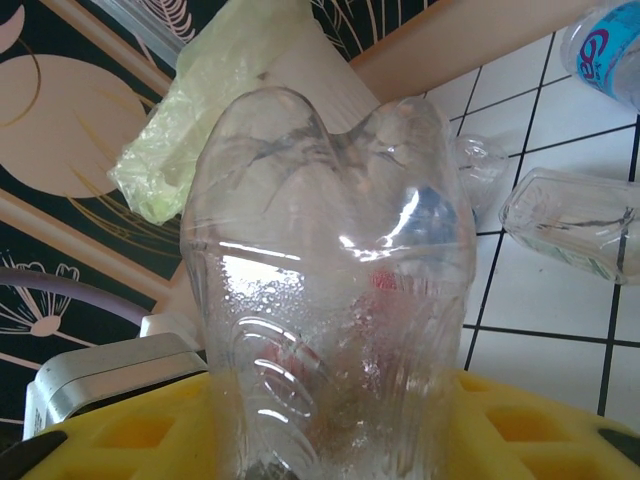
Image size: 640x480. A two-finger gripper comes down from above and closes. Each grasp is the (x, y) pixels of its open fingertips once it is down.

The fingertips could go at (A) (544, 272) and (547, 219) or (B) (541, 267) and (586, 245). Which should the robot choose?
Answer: B

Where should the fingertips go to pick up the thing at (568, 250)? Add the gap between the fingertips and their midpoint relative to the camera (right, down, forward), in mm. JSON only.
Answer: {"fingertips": [[531, 261], [564, 224]], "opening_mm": 40, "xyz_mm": [191, -1, 329]}

